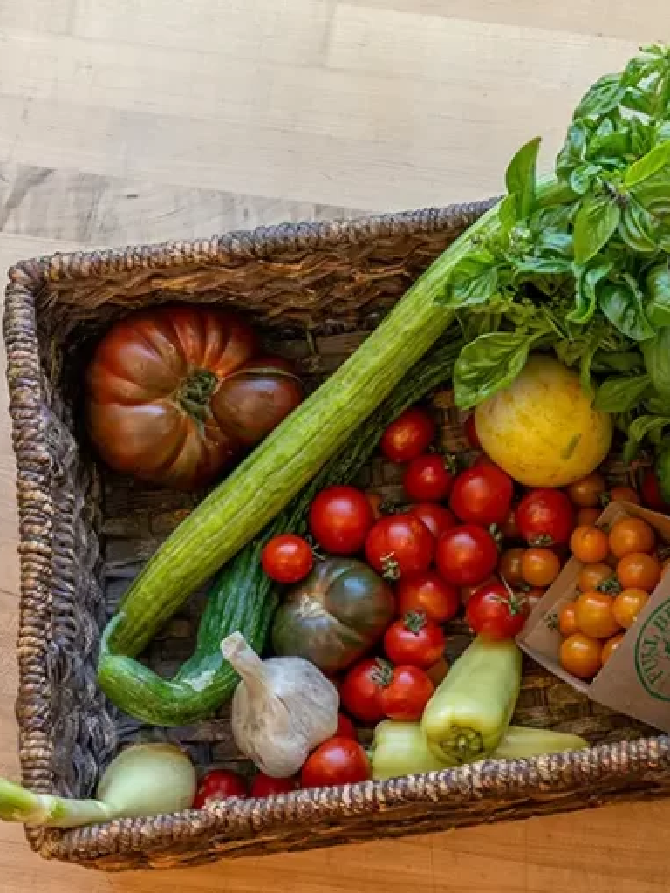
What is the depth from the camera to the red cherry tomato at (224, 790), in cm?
102.1
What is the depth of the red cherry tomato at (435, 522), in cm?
109.0
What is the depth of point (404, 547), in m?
1.06
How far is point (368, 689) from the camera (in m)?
1.04
